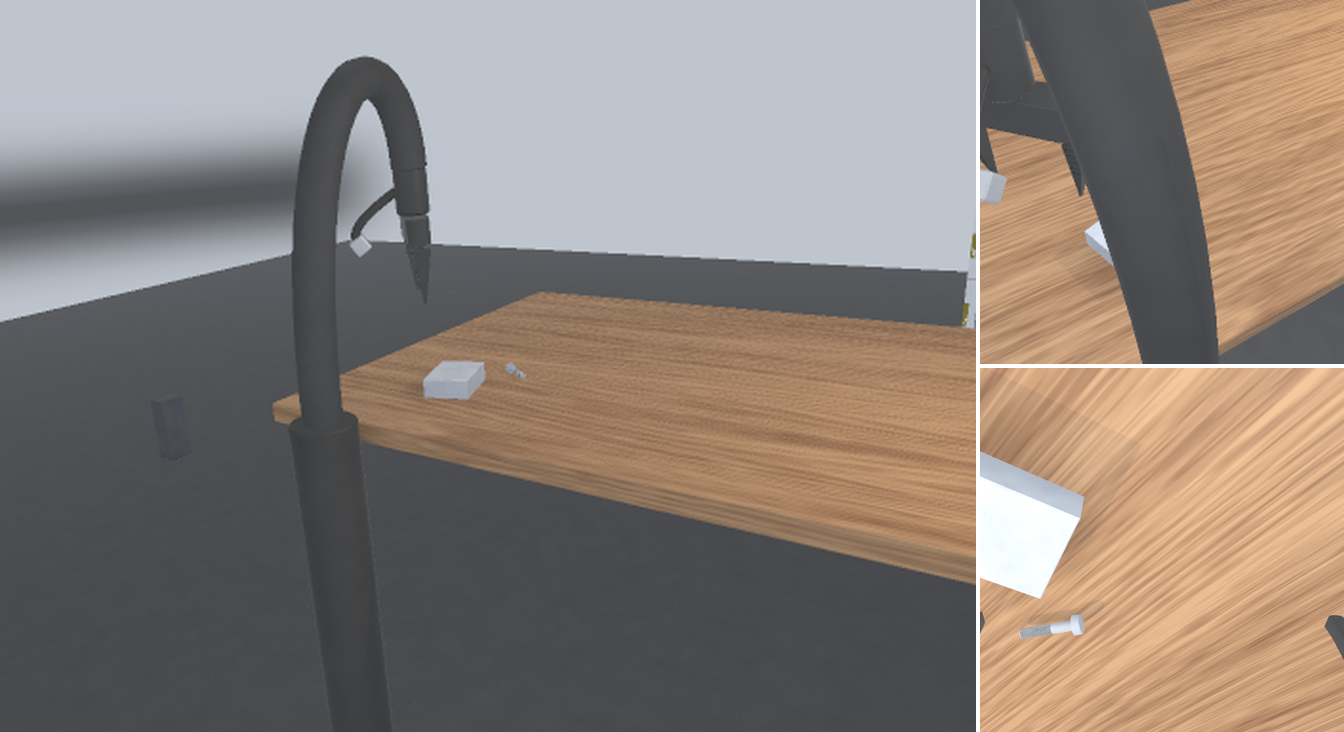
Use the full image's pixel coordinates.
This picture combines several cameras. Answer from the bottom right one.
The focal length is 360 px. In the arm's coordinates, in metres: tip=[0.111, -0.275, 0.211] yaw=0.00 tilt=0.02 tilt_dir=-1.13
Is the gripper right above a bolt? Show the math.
Bolt: at (1055, 627)
Spot straight below the gripper: (1136, 462)
Error right in the picture ≈ -0.058 m
Error up in the picture ≈ -0.125 m
Picture right, in the arm's axes = (cos(yaw), sin(yaw)) = (cos(0.00), sin(0.00)) = (1.000, 0.000)
Picture up, in the arm's axes = (-sin(yaw), cos(yaw)) = (0.000, 1.000)
Move = error right * picture right + error up * picture up = -0.058 * (1.000, 0.000) + (-0.125) * (0.000, 1.000) = (-0.058, -0.125) m
New position = tip + move = (0.111, -0.275) + (-0.058, -0.125) = (0.053, -0.400) m
Distance to move = sqrt((-0.058)^2 + (-0.125)^2) = 0.138 m
Lined up (within 0.02 m)? 0.138 >= 0.02, so no
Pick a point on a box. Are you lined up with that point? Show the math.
Box: at (986, 516)
Spot straight below the gripper: (1136, 462)
Error right in the picture ≈ -0.082 m
Error up in the picture ≈ -0.019 m
Picture right, in the arm's axes = (cos(yaw), sin(yaw)) = (cos(0.00), sin(0.00)) = (1.000, 0.000)
Picture up, in the arm's axes = (-sin(yaw), cos(yaw)) = (0.000, 1.000)
Move = error right * picture right + error up * picture up = -0.082 * (1.000, 0.000) + (-0.019) * (0.000, 1.000) = (-0.082, -0.019) m
New position = tip + move = (0.111, -0.275) + (-0.082, -0.019) = (0.029, -0.294) m
Distance to move = sqrt((-0.082)^2 + (-0.019)^2) = 0.084 m
Lined up (within 0.02 m)? 0.084 >= 0.02, so no
